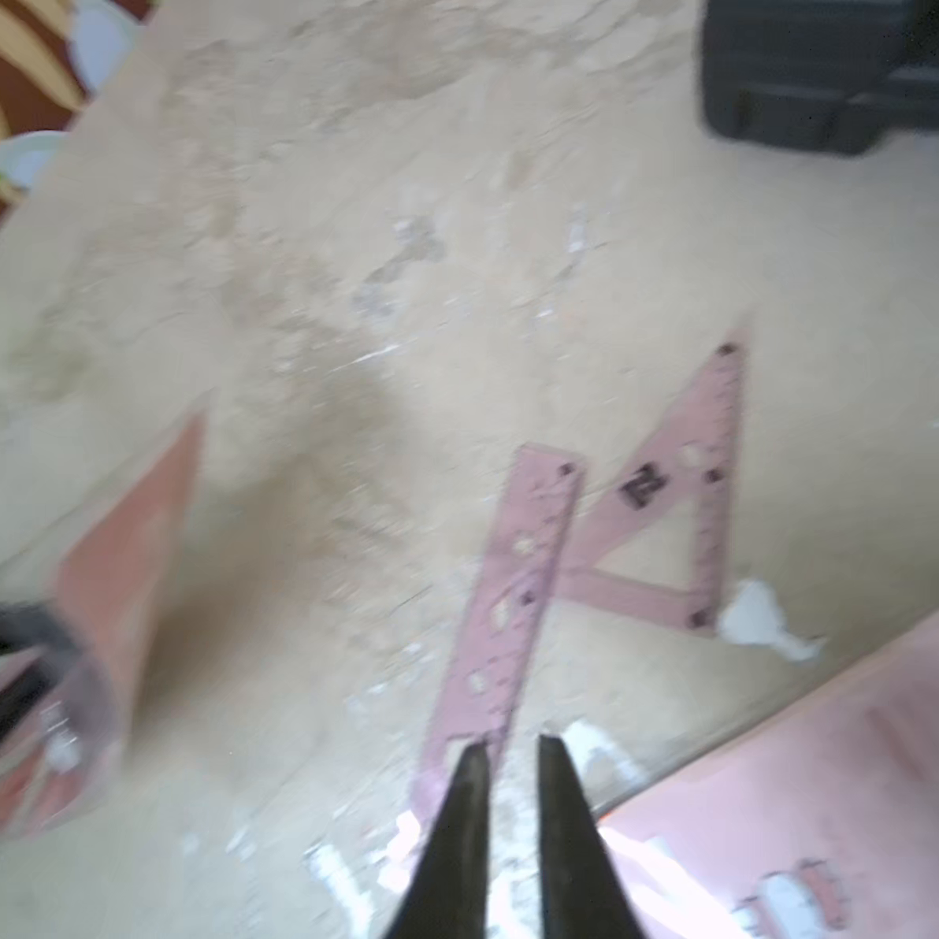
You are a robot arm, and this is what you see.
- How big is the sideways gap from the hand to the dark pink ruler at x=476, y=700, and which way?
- 1.3 cm left
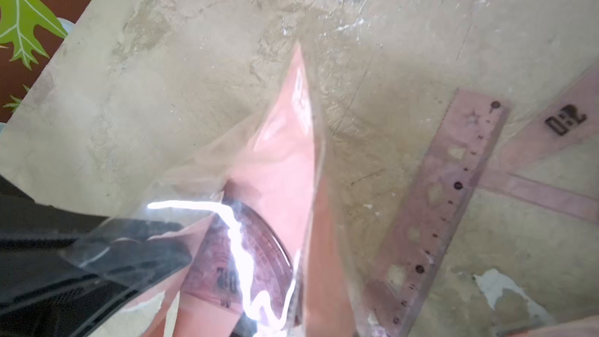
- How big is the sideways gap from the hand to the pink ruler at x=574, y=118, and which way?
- 15.0 cm right
